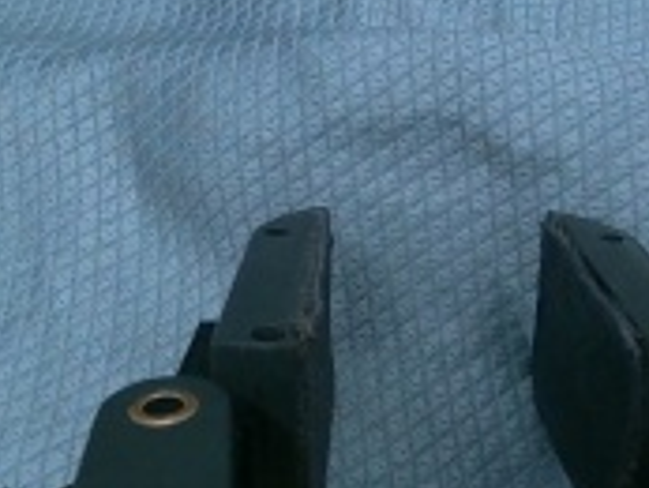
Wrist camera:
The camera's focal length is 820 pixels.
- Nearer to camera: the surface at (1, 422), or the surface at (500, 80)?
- the surface at (1, 422)
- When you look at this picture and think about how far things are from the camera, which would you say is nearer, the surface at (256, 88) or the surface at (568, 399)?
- the surface at (568, 399)
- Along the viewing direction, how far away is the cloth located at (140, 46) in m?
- 0.128 m
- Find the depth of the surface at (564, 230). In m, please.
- 0.091 m
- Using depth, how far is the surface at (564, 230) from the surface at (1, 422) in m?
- 0.070 m
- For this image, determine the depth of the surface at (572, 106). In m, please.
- 0.117 m
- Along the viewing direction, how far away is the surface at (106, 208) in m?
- 0.112 m
